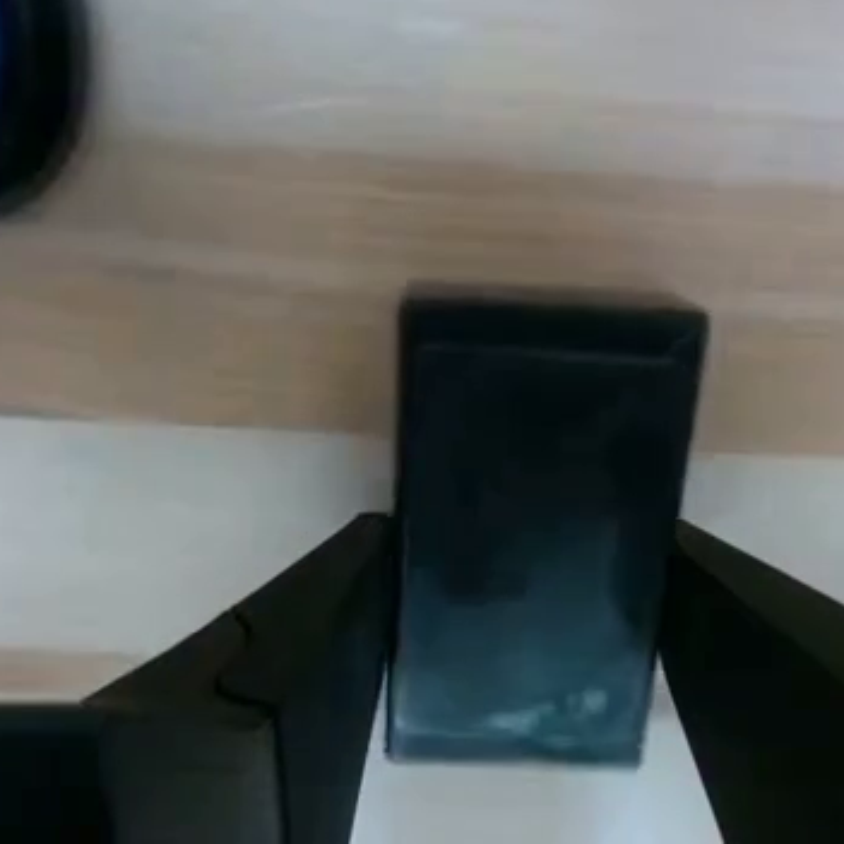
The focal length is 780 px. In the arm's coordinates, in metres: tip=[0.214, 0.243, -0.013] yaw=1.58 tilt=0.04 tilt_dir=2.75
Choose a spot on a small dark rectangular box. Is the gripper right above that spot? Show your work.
Small dark rectangular box: at (549, 383)
Going straight down, the gripper lands at: (521, 548)
Error right in the image ≈ 0.000 m
Error up in the image ≈ 0.028 m
Image right, in the arm's axes = (cos(yaw), sin(yaw)) = (cos(1.58), sin(1.58)) = (-0.009, 1.000)
Image up, in the arm's axes = (-sin(yaw), cos(yaw)) = (-1.000, -0.009)
Move = error right · image right + error up · image up = 0.000 · (-0.009, 1.000) + 0.028 · (-1.000, -0.009) = (-0.028, 0.000) m
Goal = tip + move = (0.214, 0.243) + (-0.028, 0.000) = (0.186, 0.243) m
Distance to move = √((-0.028)² + 0.000²) = 0.028 m
Lined up (within 0.02 m)? 0.028 ≥ 0.02, so no
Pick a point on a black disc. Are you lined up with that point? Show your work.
Black disc: at (3, 174)
Going straight down, the gripper lands at: (521, 548)
Error right in the image ≈ -0.061 m
Error up in the image ≈ 0.051 m
Image right, in the arm's axes = (cos(yaw), sin(yaw)) = (cos(1.58), sin(1.58)) = (-0.009, 1.000)
Image up, in the arm's axes = (-sin(yaw), cos(yaw)) = (-1.000, -0.009)
Move = error right · image right + error up · image up = -0.061 · (-0.009, 1.000) + 0.051 · (-1.000, -0.009) = (-0.050, -0.061) m
Goal = tip + move = (0.214, 0.243) + (-0.050, -0.061) = (0.164, 0.182) m
Distance to move = √((-0.050)² + (-0.061)²) = 0.079 m
Lined up (within 0.02 m)? 0.079 ≥ 0.02, so no
